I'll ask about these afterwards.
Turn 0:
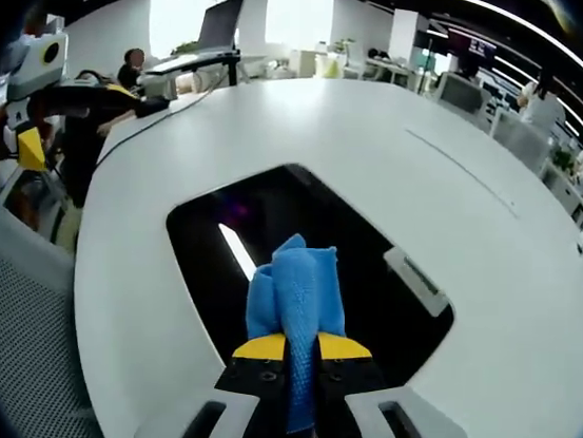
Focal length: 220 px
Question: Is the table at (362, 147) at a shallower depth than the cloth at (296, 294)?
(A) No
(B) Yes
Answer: (A) No

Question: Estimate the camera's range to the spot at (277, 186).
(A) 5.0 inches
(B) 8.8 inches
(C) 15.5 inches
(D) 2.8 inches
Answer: (B) 8.8 inches

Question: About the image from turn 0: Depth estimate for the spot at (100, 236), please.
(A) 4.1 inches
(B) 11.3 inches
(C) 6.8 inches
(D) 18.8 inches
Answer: (C) 6.8 inches

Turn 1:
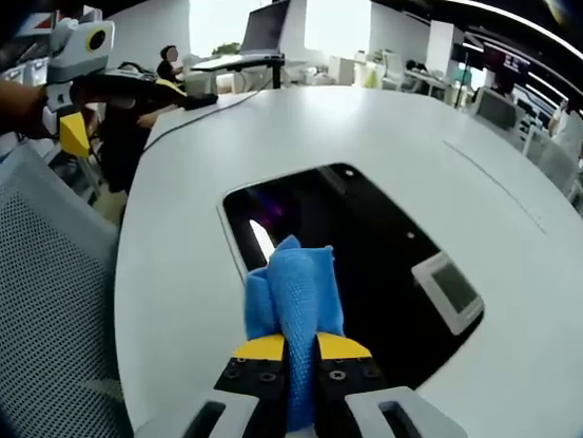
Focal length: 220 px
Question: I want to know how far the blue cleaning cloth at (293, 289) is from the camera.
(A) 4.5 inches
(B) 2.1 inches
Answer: (A) 4.5 inches

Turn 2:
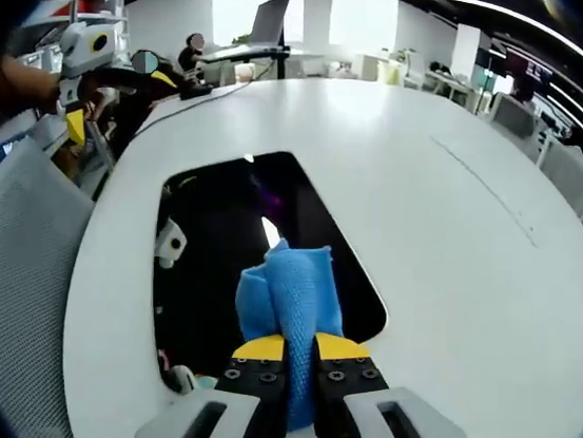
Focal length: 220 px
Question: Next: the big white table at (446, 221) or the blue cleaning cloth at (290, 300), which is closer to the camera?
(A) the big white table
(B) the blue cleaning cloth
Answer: (B) the blue cleaning cloth

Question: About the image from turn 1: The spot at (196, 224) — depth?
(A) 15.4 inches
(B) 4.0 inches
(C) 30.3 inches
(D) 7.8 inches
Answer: (D) 7.8 inches

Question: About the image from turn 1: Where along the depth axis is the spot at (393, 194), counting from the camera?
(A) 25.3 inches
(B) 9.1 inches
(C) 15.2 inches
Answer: (B) 9.1 inches

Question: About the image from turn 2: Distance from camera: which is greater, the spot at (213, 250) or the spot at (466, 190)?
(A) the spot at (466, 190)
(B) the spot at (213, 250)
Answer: (A) the spot at (466, 190)

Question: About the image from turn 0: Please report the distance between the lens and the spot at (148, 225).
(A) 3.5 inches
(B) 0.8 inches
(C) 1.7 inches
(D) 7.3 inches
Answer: (D) 7.3 inches

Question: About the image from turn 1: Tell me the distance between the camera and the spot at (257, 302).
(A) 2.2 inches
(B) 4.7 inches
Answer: (B) 4.7 inches

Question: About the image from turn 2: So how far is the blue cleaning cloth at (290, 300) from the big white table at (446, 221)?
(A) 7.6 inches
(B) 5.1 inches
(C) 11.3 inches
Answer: (A) 7.6 inches

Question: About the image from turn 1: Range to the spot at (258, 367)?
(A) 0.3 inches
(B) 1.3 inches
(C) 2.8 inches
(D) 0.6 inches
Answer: (C) 2.8 inches

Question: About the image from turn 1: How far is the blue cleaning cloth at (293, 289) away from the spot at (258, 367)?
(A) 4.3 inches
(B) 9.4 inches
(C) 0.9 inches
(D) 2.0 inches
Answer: (D) 2.0 inches

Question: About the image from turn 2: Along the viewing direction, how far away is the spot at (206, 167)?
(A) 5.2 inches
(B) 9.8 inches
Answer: (B) 9.8 inches

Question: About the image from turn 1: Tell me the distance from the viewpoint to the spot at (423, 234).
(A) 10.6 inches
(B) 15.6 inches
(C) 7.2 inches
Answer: (C) 7.2 inches

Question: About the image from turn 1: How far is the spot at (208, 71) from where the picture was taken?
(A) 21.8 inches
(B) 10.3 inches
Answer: (A) 21.8 inches

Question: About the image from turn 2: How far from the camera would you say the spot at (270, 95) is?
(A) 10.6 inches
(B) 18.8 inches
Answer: (B) 18.8 inches

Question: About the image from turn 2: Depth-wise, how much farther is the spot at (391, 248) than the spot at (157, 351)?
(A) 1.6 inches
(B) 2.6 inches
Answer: (B) 2.6 inches

